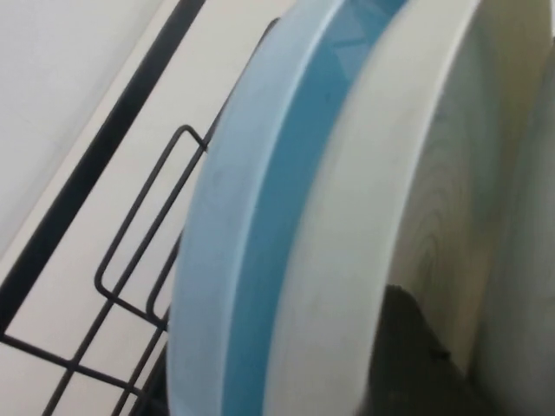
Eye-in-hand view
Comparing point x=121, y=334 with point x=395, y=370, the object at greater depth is point x=121, y=334.
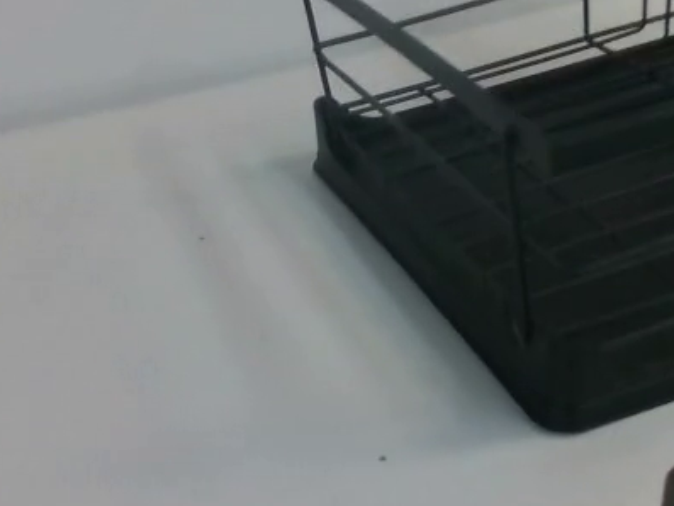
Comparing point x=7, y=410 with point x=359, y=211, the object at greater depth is point x=359, y=211.
